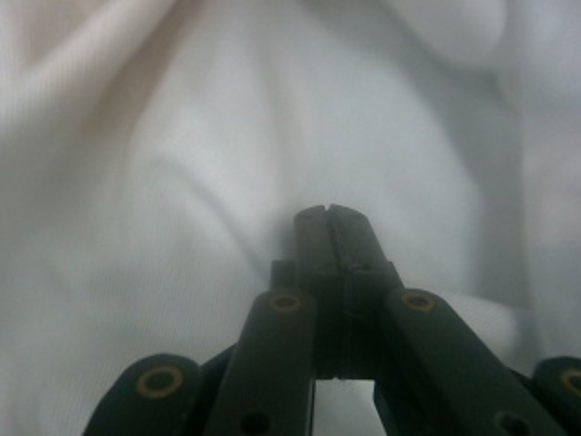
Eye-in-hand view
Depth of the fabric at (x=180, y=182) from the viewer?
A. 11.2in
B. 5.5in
B
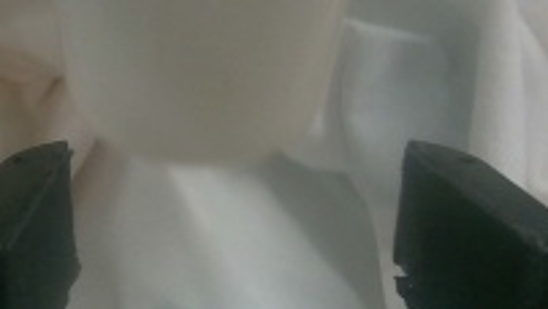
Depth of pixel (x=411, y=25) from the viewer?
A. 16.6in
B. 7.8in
B
